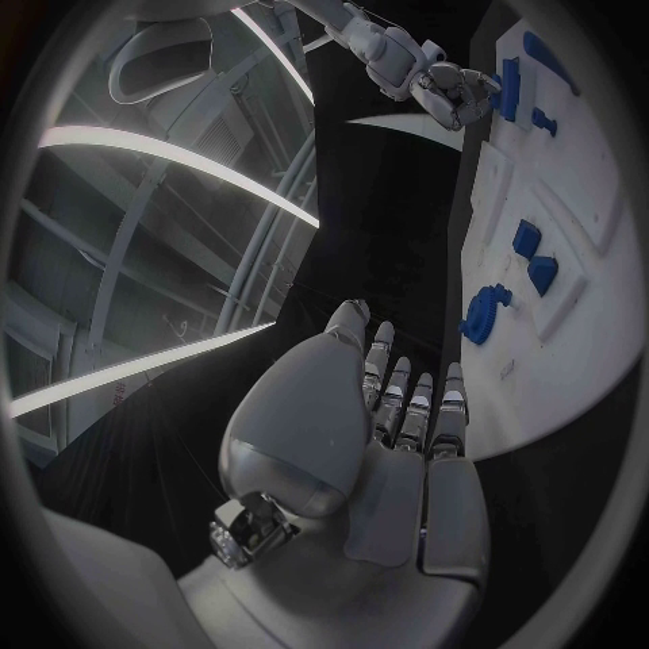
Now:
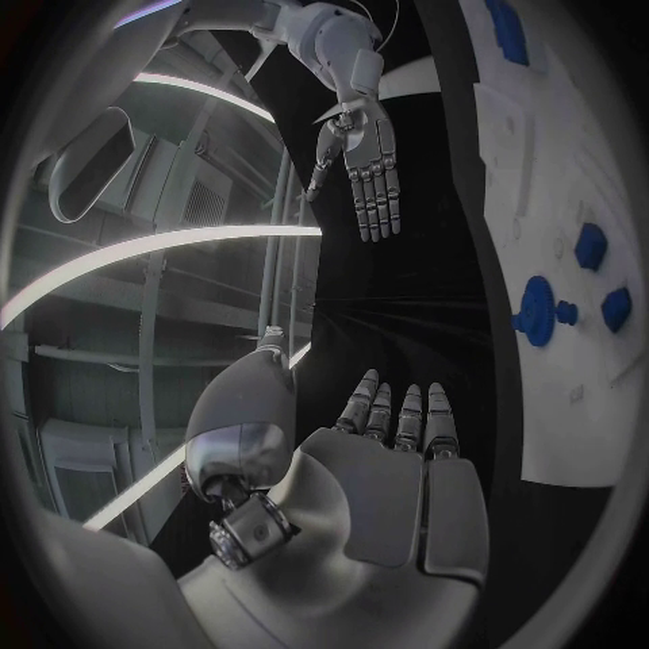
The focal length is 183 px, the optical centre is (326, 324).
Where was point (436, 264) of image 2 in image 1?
[411, 299]
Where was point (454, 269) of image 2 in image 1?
[427, 312]
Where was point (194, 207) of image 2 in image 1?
[209, 139]
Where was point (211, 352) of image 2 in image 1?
[179, 286]
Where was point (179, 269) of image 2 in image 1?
[174, 190]
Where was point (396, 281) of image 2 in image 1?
[371, 299]
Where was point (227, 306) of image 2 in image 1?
[208, 249]
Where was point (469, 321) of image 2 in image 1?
[427, 361]
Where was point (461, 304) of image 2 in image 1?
[424, 344]
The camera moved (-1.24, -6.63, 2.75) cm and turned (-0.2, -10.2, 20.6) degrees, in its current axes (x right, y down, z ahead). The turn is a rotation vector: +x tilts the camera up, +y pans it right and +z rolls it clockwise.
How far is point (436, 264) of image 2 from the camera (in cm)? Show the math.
Match in image 1: (411, 299)
Lens distortion: too large to triangulate
Depth ≈ 108.7 cm
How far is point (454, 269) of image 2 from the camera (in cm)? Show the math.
Match in image 1: (427, 312)
Lens distortion: too large to triangulate
Depth ≈ 98.8 cm
